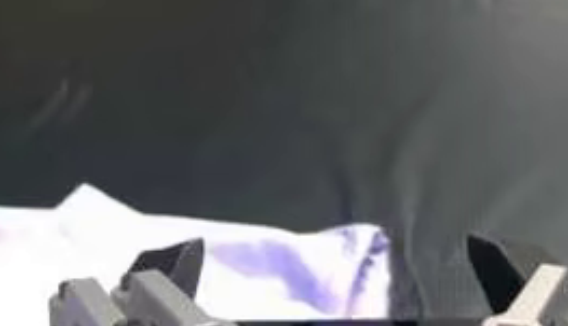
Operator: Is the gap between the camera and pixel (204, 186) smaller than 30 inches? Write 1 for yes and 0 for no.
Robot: 1
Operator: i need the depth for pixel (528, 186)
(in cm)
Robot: 31.0 centimetres.
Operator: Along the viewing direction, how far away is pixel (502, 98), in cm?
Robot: 35.1 centimetres.
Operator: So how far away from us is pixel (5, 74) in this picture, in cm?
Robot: 46.0 centimetres.
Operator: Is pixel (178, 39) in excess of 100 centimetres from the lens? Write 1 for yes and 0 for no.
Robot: 0
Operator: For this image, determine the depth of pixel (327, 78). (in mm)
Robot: 391 millimetres.
